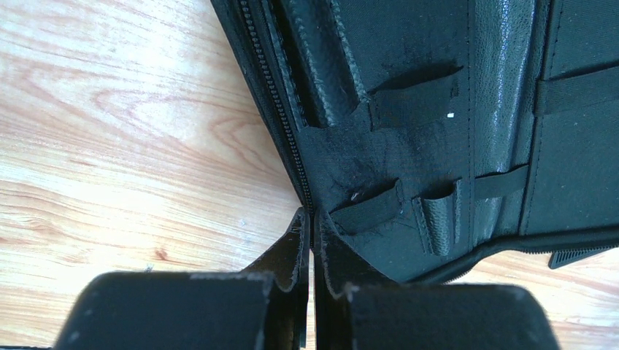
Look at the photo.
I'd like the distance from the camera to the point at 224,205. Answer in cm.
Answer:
15.6
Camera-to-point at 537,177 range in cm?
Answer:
19.6
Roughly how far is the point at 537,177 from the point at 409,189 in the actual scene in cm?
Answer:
9.1
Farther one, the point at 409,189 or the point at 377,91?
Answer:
point at 409,189
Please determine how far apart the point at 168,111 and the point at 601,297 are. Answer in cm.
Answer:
43.2
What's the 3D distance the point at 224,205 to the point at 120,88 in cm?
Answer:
6.8
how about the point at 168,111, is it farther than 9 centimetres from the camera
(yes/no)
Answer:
yes
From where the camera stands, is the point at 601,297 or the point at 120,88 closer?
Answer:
point at 120,88
